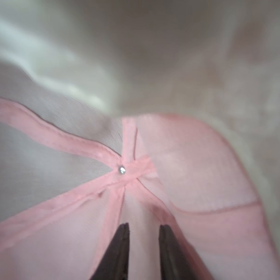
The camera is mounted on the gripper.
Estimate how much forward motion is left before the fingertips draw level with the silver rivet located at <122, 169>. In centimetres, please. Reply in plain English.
Along where the gripper points, the separation between its tips and the silver rivet located at <122, 169> is 4.4 centimetres.

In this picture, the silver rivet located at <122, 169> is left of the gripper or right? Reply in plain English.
Compared with the jaws, the silver rivet located at <122, 169> is off to the left.

